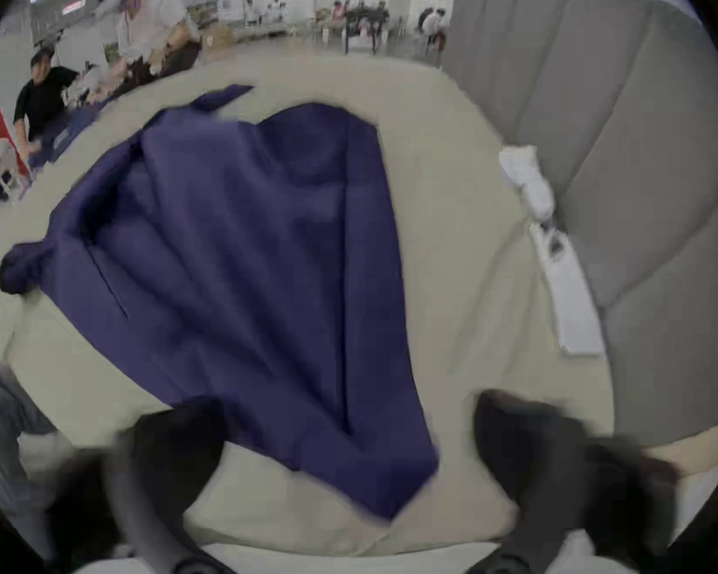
By what amount is the point at (527,221) deeper than the point at (384,348)? No need to be exact. Spell it out.
eighty-one millimetres
depth from camera for the point at (324,256)
No need to be exact. Spell it out.
one hundred ninety-eight millimetres
Tell me by how much the point at (460,154) is farther from the camera than the point at (531,268). No need to be exact. Spell it out.
eighty-eight millimetres
How far away from the viewer does the point at (504,211) sit? No need to be exact. Spell it out.
two hundred fifty-six millimetres
what depth is the point at (486,139) at
No need to be exact. Spell it out.
three hundred fifty-one millimetres
How far off is the point at (324,256) from the point at (527,221)? No need to be exact. Spell it out.
two hundred forty-nine millimetres
